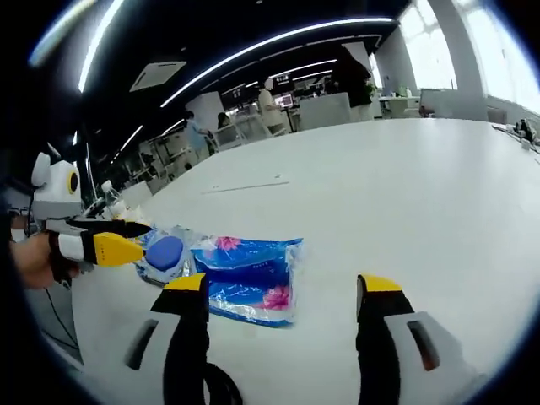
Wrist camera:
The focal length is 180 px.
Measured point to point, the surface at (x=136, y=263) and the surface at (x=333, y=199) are 16 in apart.
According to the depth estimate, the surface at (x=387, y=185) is 10 in from the camera.
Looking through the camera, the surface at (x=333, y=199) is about 11 in away.
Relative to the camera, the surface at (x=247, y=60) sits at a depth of 161 in.
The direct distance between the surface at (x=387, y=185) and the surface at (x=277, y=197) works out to 8 in.
